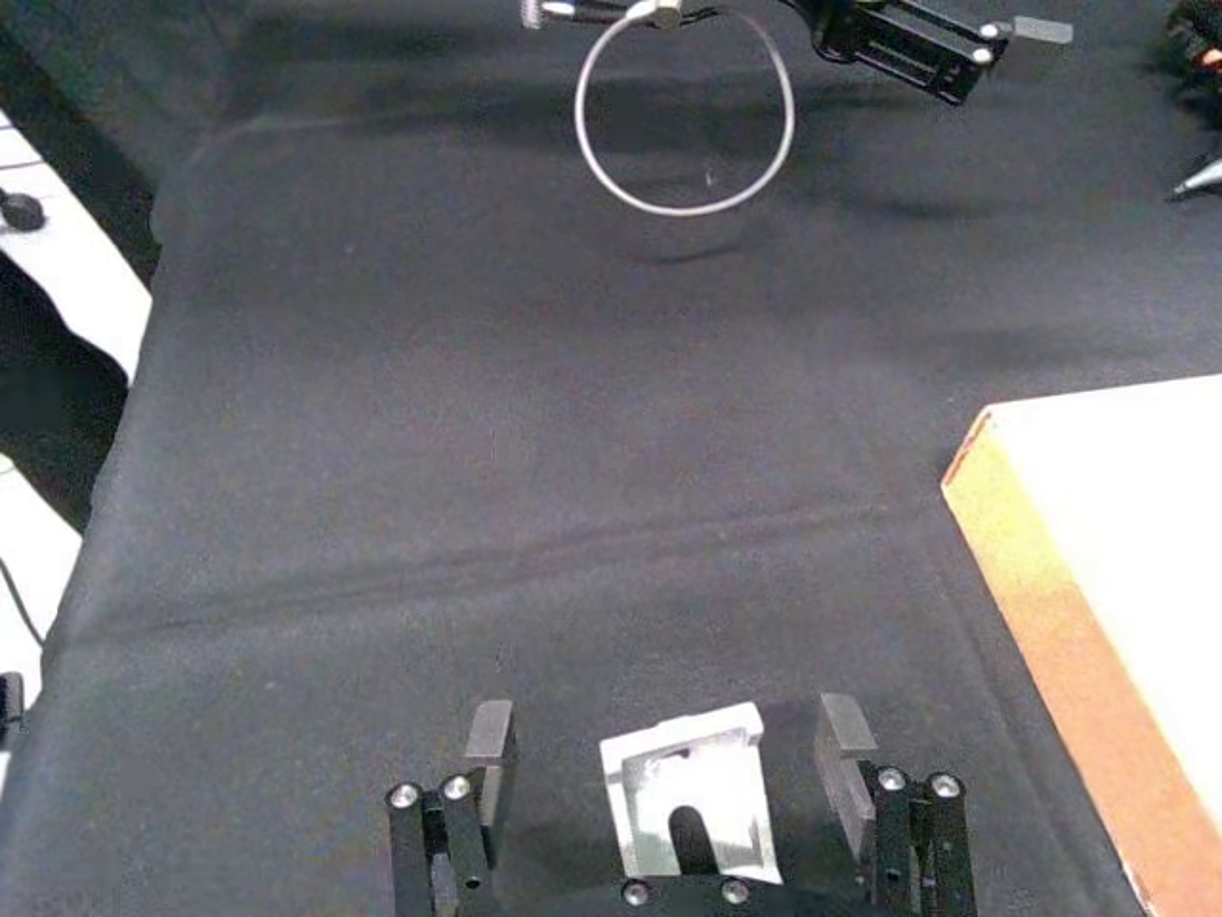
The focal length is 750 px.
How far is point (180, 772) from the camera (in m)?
0.196
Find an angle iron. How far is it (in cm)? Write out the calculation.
Pixel: (688, 780)
Edge pixels: (611, 812), (764, 793)
Size in pixels = sqrt((764 - 611)^2 + (812 - 793)^2) = 154 px
Real size: about 3.6 cm
Depth = focal length * real size / size in pixels = 750 * 3.6 / 154 = 17.5 cm
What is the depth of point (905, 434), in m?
0.259
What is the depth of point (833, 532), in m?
0.236
